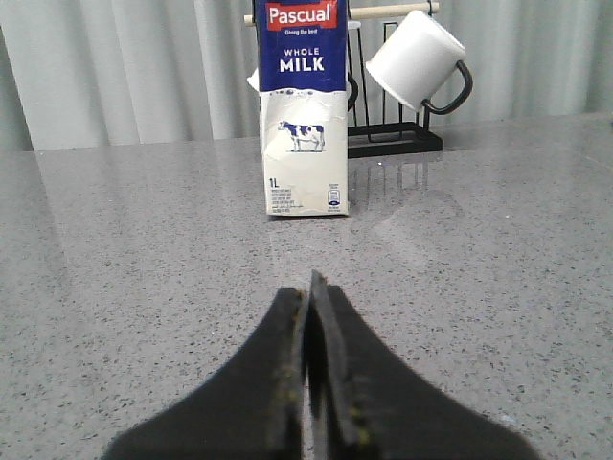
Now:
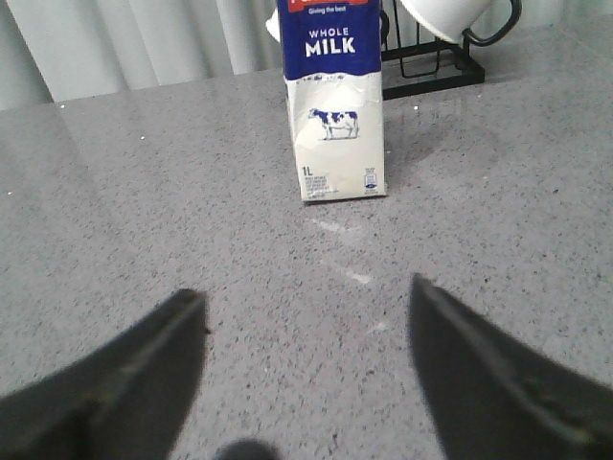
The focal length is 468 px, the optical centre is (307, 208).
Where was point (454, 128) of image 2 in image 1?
[414, 177]
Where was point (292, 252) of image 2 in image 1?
[252, 251]
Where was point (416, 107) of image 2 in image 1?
[380, 163]
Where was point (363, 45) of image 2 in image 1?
[331, 65]
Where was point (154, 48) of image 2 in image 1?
[142, 108]
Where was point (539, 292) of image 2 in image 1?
[491, 281]
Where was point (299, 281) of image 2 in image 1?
[256, 270]
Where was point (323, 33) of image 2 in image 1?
[296, 52]
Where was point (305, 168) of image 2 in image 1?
[271, 179]
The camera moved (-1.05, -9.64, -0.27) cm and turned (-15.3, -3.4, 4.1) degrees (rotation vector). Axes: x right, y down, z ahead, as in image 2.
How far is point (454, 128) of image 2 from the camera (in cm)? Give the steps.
Match in image 1: (414, 177)
Lens distortion: small
Without the rotation = (414, 177) rotated by (15.3, 3.4, -4.1) degrees = (444, 35)
Parallax in y = 35 − 128 = -93 px
Pixels from centre = 35 − 208 = -173 px
Depth = (focal length × move down − pixels from centre × move ahead) ÷ parallax = (468 × (-9.64) − (-173) × (-0.27)) ÷ (-93) = (-4511.52 − 46.71) ÷ (-93) = -4558.23 ÷ (-93) = 49.0 cm
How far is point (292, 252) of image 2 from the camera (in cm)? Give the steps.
Match in image 1: (252, 251)
Lens distortion: small
Without the rotation = (252, 251) rotated by (15.3, 3.4, -4.1) degrees = (278, 128)
Parallax in y = 128 − 252 = -124 px
Pixels from centre = 128 − 208 = -80 px
Depth = (focal length × move down − pixels from centre × move ahead) ÷ parallax = (468 × (-9.64) − (-80) × (-0.27)) ÷ (-124) = (-4511.52 − 21.6) ÷ (-124) = -4533.12 ÷ (-124) = 36.6 cm
